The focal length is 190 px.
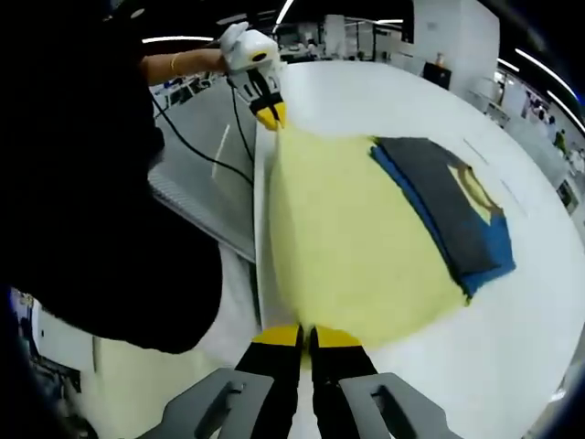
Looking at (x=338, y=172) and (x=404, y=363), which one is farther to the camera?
(x=338, y=172)

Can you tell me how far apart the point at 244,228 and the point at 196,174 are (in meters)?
0.10

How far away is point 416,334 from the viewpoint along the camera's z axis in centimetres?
15.6

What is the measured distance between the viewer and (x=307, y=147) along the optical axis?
0.29 m

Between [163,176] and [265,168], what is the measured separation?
0.20 metres

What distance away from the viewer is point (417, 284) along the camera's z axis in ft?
0.60

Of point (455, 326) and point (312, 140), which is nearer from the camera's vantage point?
point (455, 326)

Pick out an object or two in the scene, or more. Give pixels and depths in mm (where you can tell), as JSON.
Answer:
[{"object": "table", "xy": [512, 347]}, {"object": "garment", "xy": [356, 247], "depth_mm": 199}]

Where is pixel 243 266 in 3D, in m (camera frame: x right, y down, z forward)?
(-0.076, 0.042, 0.241)

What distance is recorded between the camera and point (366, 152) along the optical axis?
311mm

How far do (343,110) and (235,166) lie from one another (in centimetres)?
34.2

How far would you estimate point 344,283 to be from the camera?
174 mm

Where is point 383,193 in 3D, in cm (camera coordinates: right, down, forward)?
(11.3, -5.7, 25.1)

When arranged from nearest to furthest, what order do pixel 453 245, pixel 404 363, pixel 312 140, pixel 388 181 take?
pixel 404 363, pixel 453 245, pixel 388 181, pixel 312 140

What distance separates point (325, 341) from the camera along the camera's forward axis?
0.278ft

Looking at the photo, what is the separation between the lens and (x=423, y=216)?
9.17 inches

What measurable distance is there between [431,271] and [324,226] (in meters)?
0.14

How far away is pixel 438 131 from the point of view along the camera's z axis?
379mm
